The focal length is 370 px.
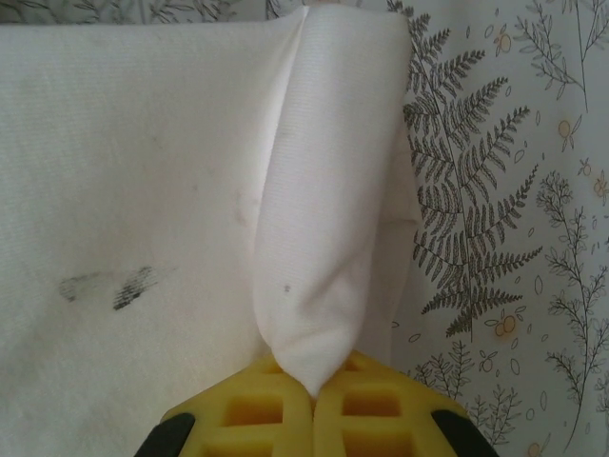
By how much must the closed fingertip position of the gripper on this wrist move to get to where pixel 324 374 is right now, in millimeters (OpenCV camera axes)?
(2, -6, -19)

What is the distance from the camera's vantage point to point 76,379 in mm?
89

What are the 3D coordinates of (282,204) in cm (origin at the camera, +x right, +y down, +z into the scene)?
(-0.5, -0.5, 7.3)

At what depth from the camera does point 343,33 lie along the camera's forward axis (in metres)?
0.071

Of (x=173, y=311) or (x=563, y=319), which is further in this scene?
(x=563, y=319)

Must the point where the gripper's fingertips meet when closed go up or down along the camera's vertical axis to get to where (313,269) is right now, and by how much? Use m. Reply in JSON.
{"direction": "up", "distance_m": 0.028}

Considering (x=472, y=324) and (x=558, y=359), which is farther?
(x=558, y=359)

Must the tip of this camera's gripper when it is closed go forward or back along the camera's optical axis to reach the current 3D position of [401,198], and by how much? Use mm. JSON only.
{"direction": "forward", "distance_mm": 67}

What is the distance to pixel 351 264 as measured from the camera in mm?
76

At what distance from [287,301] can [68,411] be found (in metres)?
0.064

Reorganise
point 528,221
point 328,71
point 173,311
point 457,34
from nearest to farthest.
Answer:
point 328,71 < point 173,311 < point 457,34 < point 528,221

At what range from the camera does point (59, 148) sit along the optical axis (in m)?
0.078

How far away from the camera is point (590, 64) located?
194 millimetres

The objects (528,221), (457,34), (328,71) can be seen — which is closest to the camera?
(328,71)

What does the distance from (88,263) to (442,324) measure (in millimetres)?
154

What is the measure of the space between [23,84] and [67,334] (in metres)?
0.056

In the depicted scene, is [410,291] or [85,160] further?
[410,291]

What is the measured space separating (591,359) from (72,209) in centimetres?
26.7

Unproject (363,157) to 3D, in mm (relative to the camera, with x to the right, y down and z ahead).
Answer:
(11, -14, 72)

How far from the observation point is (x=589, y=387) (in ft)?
0.708

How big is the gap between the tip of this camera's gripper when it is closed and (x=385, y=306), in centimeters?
7.9

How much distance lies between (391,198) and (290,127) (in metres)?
0.093

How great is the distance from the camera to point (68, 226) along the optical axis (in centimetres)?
8.1

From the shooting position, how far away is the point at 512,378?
0.196 metres

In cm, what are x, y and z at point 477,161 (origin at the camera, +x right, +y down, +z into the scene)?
(8.1, -3.2, 17.7)

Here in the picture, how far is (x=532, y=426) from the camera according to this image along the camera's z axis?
0.204 meters

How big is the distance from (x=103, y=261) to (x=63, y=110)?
0.111 ft
